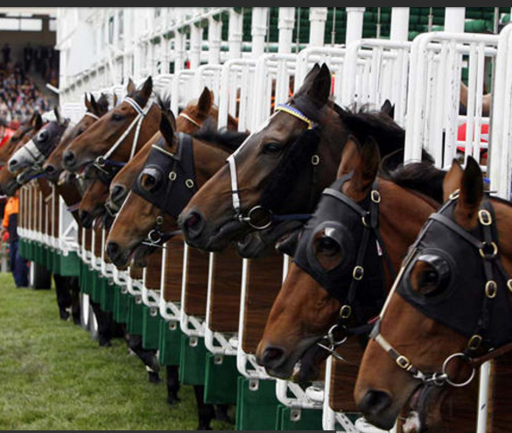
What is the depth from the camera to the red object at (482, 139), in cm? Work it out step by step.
Edges: (456, 137), (488, 137)
Actual size across the line of sight ≈ 14.3 cm
Apparent size = 488 − 456 = 32 px
Focal length ≈ 2180 px
Depth = focal length × actual size ÷ apparent size = 2180 × 14.3 ÷ 32 = 974.2 cm
